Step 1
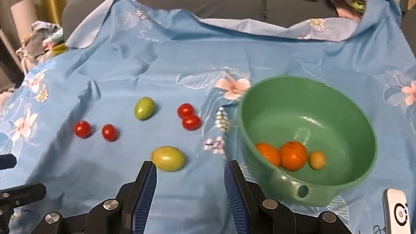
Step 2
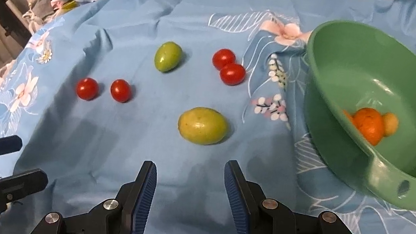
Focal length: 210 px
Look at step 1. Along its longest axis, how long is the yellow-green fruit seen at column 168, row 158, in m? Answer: About 0.049 m, I think.
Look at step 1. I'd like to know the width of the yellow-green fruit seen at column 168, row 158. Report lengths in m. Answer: About 0.034 m across.
